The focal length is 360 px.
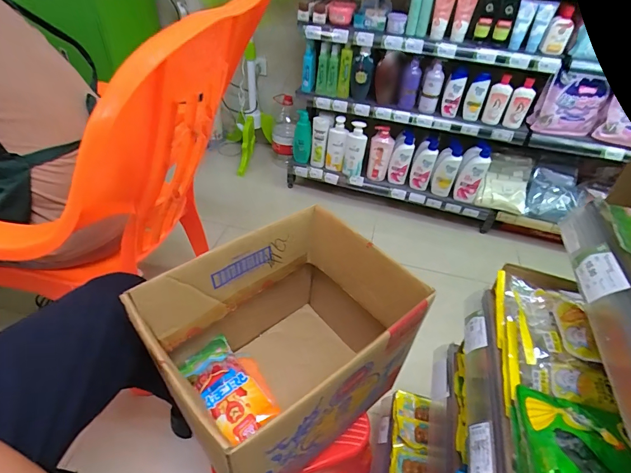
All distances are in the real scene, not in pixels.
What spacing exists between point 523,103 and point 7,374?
1528 mm

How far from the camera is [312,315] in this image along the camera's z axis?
0.79 m

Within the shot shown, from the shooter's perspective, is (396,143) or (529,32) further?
(396,143)

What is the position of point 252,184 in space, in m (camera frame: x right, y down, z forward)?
(-0.285, -0.237, 1.637)

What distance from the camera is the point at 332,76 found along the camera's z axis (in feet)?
4.92

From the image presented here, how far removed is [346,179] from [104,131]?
123.4 cm

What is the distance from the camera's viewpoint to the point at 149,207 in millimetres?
655

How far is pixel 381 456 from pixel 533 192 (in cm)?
116.6

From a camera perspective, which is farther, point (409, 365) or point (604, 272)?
point (409, 365)

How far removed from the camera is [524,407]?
1.356 ft

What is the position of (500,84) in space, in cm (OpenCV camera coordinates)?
(65.8, -54.1, 128.5)

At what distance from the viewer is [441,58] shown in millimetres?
1311

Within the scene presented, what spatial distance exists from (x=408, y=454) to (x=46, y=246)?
2.465ft

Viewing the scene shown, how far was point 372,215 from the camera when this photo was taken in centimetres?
160.1

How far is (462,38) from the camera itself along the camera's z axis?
4.116 ft

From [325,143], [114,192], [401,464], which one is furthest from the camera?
[325,143]

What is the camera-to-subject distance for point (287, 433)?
16.18 inches

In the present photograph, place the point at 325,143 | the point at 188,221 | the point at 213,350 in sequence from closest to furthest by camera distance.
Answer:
the point at 213,350 < the point at 188,221 < the point at 325,143

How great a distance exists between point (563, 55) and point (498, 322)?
109.0 cm

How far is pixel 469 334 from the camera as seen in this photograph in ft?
1.86

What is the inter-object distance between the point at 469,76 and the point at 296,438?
4.340 feet

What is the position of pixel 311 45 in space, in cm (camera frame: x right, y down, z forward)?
(-1.5, -76.5, 144.2)
